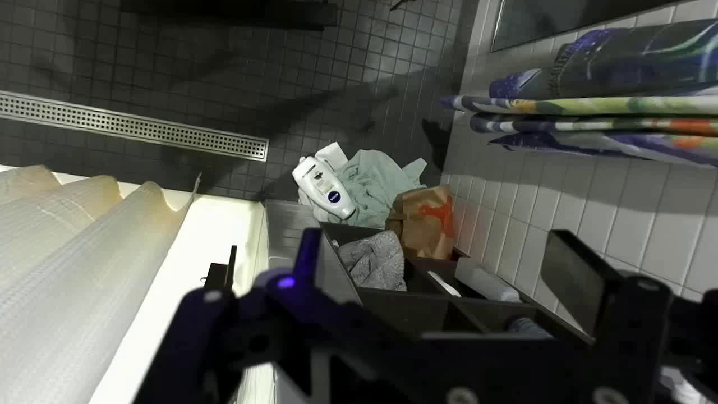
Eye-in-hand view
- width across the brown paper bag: 0.7 ft.
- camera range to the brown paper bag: 3.9 ft.
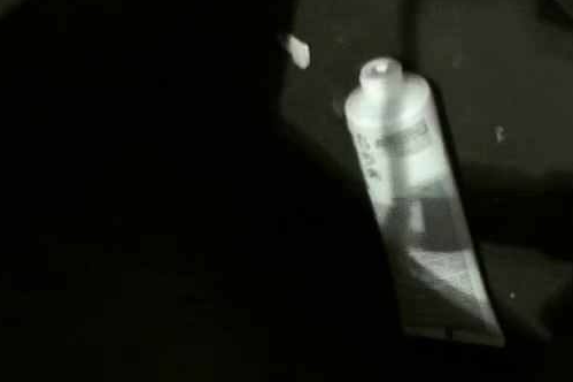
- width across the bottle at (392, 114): 0.1 ft.
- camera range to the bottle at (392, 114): 1.0 ft.
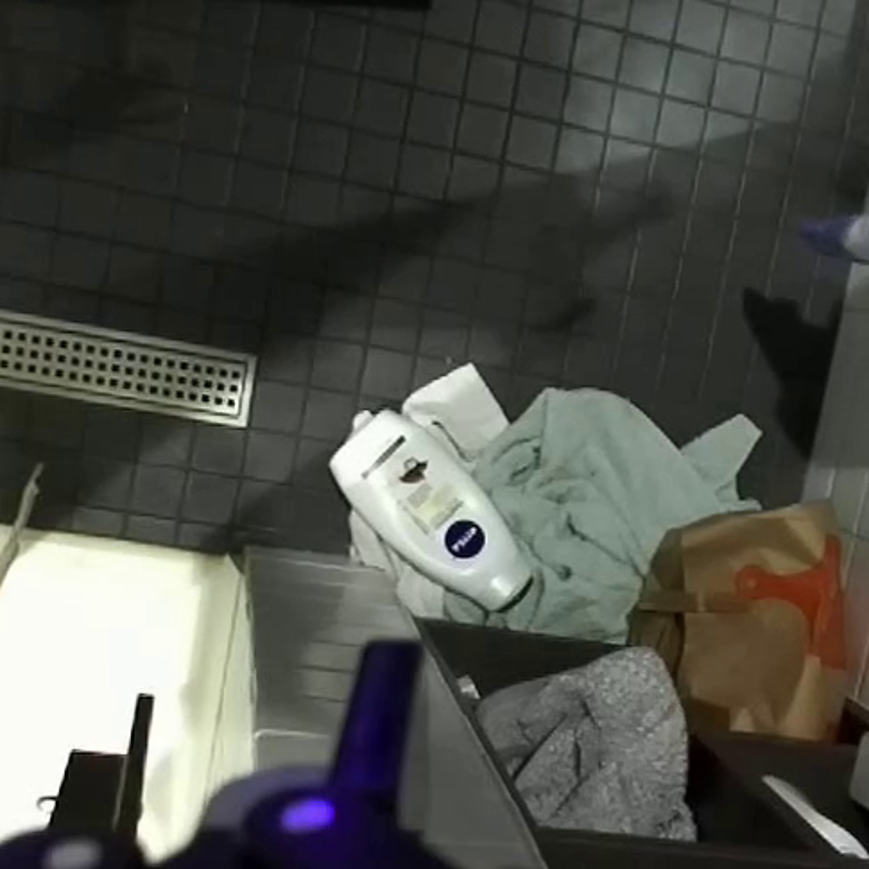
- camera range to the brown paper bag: 3.9 ft.
